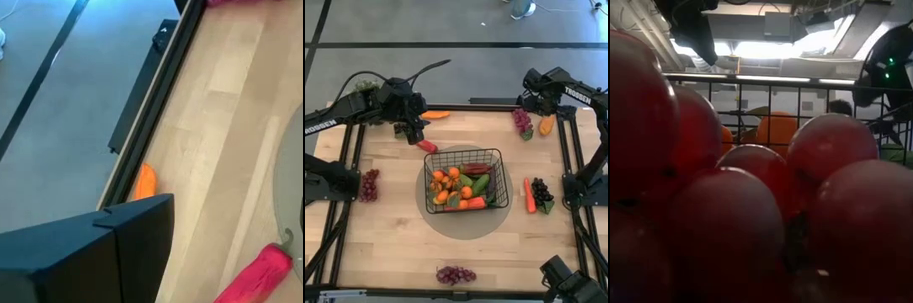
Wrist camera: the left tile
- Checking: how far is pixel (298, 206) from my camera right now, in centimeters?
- around 34.0 cm
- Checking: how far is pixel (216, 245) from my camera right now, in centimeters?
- around 36.2 cm
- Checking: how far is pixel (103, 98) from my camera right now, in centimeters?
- around 165.5 cm
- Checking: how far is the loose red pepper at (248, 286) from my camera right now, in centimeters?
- around 30.5 cm
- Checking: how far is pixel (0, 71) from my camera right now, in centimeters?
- around 204.4 cm
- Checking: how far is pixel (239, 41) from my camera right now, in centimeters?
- around 46.1 cm
